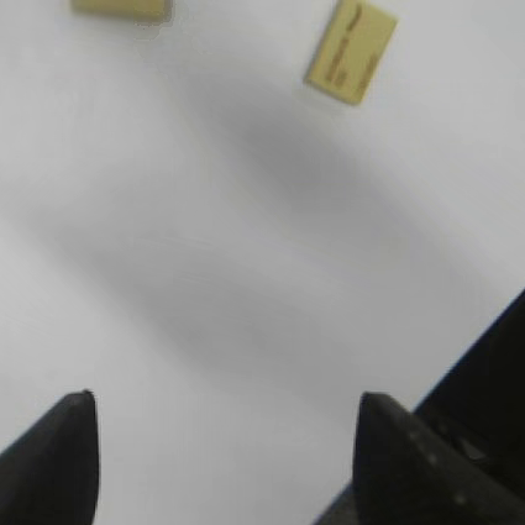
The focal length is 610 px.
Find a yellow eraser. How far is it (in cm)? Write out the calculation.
Location: (358, 31)
Opposite edges: (324, 37), (378, 62)
Size in pixels = √((378 - 324)² + (62 - 37)²) = 60 px
Actual size ≈ 2.1 cm
Distance = focal length × actual size / size in pixels = 610 × 2.1 / 60 = 21.4 cm
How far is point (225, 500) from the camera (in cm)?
26.3
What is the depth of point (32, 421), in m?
0.25
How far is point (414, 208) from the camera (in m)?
0.24
